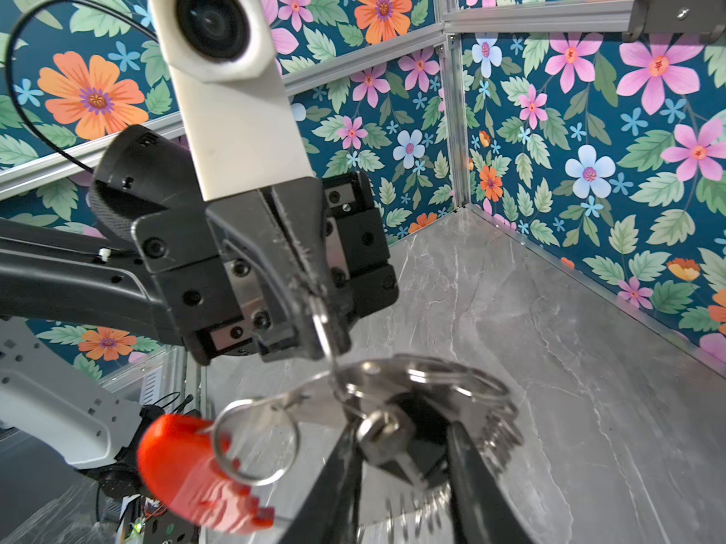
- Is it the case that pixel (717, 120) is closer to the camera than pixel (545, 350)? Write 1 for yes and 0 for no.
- 1
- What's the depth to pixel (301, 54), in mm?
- 573 mm
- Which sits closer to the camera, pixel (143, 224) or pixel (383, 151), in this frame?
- Pixel (143, 224)
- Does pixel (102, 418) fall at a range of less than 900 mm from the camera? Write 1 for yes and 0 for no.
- 1
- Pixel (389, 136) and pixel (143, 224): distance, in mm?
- 665 mm
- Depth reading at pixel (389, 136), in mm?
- 709 mm
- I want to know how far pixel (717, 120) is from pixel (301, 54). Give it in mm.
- 624 mm
